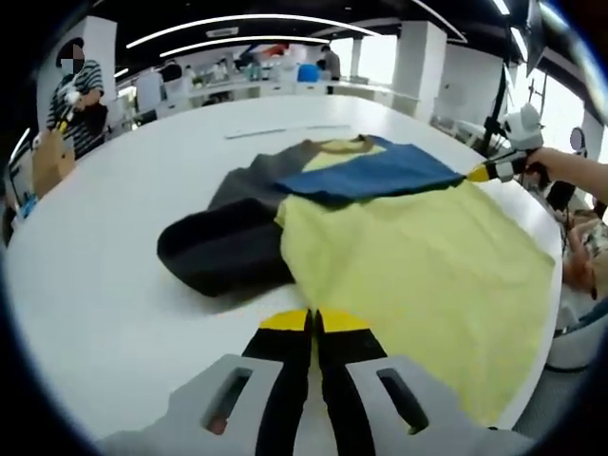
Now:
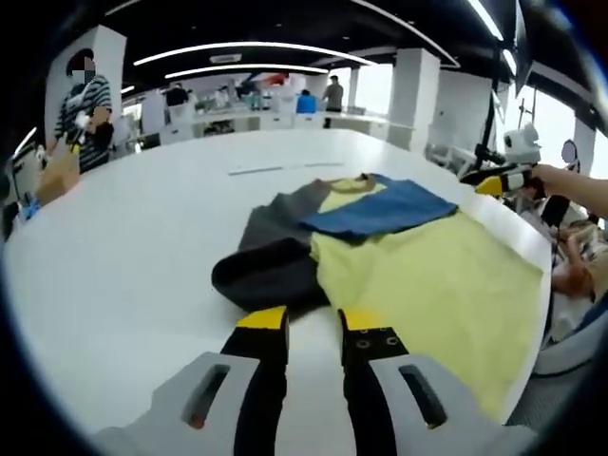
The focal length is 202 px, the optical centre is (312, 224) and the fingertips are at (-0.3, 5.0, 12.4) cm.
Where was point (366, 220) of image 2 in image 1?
[356, 182]
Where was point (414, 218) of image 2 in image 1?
[414, 182]
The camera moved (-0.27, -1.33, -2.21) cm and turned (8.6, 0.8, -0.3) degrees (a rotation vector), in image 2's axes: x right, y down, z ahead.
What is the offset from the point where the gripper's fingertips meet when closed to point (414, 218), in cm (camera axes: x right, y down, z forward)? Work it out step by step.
Match in image 1: (414, 182)
Lens distortion: too large to triangulate
Depth by eye ≈ 29.2 cm
Right of the camera ≈ 16.2 cm
Down from the camera ≈ -1.0 cm
From the fingertips = (right, down, depth) - fingertips = (16.2, -1.0, 29.2) - (-0.3, 5.0, 12.4) = (16.5, -6.0, 16.8) cm
Is that point where the fingertips would close? no
